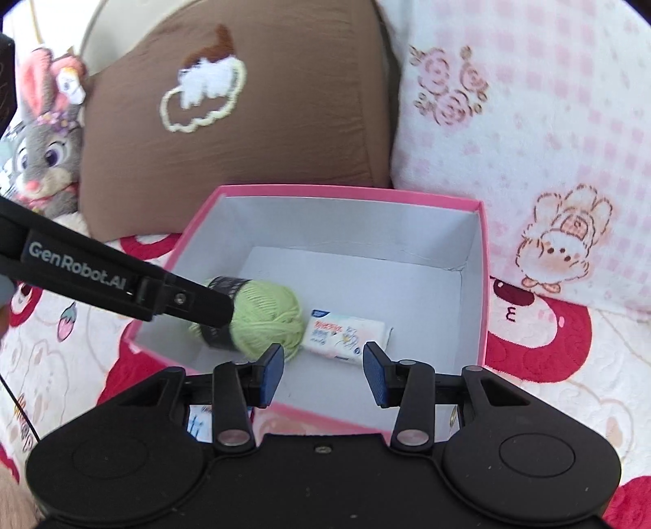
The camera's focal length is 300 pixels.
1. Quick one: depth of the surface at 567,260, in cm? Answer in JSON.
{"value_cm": 24.4}
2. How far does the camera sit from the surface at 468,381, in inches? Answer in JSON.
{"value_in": 3.2}
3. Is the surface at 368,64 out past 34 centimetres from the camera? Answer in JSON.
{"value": false}
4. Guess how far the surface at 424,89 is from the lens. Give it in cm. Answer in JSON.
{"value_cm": 22.2}
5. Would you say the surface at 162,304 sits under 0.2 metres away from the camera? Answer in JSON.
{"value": true}
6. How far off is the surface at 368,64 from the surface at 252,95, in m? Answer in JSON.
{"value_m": 0.120}
